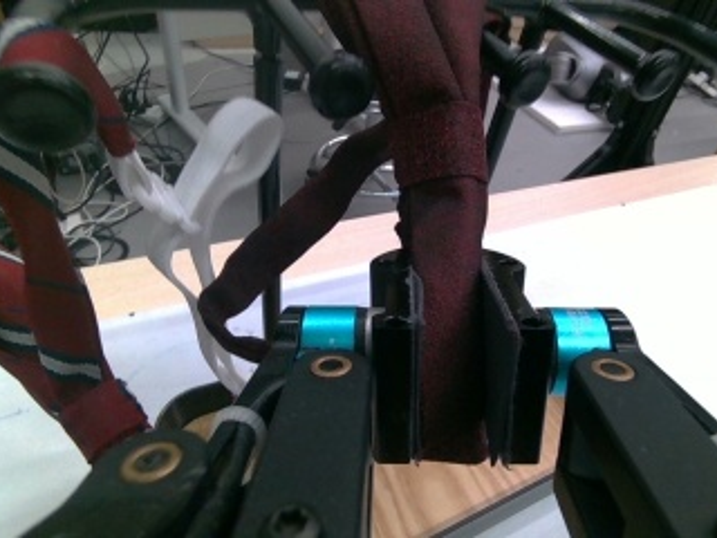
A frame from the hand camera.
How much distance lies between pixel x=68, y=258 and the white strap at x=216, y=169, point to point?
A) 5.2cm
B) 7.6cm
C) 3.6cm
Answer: C
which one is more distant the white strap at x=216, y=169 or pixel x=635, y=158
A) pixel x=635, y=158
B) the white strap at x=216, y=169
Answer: A
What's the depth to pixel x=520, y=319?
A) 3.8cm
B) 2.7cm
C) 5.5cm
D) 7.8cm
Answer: D
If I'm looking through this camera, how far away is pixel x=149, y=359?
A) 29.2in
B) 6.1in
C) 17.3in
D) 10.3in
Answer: D
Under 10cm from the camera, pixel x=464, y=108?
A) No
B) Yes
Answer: B
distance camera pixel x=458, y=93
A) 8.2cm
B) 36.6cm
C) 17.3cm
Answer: A
